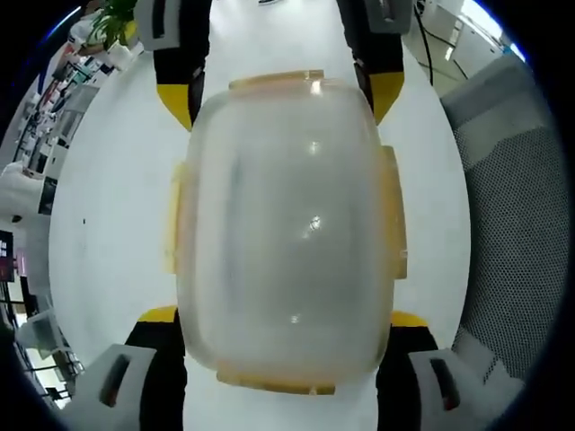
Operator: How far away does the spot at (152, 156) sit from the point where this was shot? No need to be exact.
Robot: about 8 inches
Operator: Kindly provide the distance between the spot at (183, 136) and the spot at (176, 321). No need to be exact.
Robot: about 8 inches
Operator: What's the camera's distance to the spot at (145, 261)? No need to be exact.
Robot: about 7 inches
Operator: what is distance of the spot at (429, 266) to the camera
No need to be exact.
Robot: about 5 inches
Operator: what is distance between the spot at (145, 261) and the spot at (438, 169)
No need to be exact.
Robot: about 13 inches
